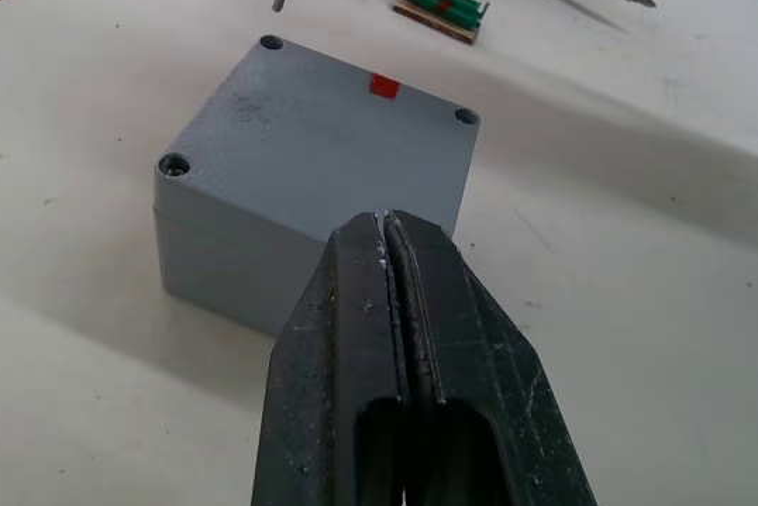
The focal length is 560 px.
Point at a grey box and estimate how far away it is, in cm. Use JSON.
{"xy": [295, 150], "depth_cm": 15.3}
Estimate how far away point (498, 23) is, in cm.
33.4
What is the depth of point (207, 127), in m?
0.152
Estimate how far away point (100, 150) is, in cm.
20.6
